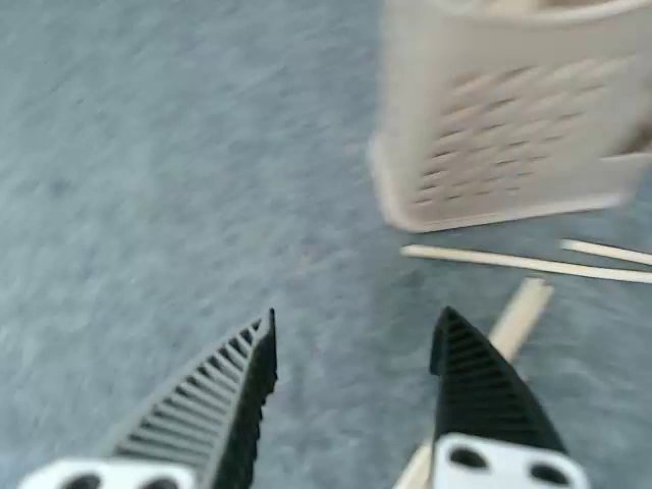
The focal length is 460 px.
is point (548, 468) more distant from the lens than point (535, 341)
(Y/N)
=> N.
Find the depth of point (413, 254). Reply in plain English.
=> Along the camera's viewing axis, point (413, 254) is 26.1 centimetres out.
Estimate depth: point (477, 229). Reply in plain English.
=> From the lens, point (477, 229) is about 25.4 centimetres away.
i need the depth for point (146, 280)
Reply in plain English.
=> The camera depth at point (146, 280) is 27.5 centimetres.
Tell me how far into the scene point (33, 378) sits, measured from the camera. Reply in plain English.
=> Measured from the camera, point (33, 378) is 26.0 centimetres away.
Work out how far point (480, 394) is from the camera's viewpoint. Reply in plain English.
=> Looking through the camera, point (480, 394) is about 9.0 centimetres away.
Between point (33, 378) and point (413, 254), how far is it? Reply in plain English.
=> In the real scene, point (413, 254) and point (33, 378) are separated by 22.6 centimetres, point to point.
